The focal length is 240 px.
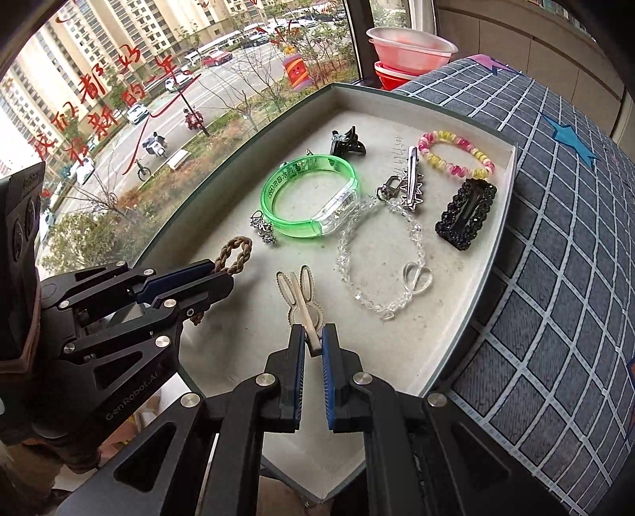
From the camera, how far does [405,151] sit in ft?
0.616

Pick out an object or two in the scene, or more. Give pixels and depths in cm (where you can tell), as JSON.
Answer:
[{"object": "green bangle", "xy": [313, 199]}, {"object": "crystal bracelet", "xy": [381, 254]}, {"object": "rabbit clip", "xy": [299, 290], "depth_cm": 14.2}, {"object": "small silver charm", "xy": [262, 228], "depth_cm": 17.8}]

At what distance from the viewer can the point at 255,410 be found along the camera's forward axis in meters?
0.065

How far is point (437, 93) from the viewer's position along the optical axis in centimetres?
23.1

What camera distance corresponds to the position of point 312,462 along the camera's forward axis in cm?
11.0

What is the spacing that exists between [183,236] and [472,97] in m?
0.397

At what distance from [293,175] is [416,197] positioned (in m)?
0.103

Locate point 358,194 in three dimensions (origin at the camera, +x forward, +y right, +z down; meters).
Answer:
(0.170, 0.035, -0.056)

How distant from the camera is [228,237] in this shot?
0.631 feet

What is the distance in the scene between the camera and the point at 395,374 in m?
0.123

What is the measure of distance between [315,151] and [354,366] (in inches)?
7.67

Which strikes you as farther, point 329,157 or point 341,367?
point 329,157

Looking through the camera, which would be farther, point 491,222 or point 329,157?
point 329,157

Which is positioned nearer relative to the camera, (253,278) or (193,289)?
(193,289)

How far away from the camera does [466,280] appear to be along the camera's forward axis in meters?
0.132

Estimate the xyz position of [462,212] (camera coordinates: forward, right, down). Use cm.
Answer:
(14.4, 10.7, -4.2)

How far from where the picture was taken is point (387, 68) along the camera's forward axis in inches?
28.96

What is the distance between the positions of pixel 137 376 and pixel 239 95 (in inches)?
36.25
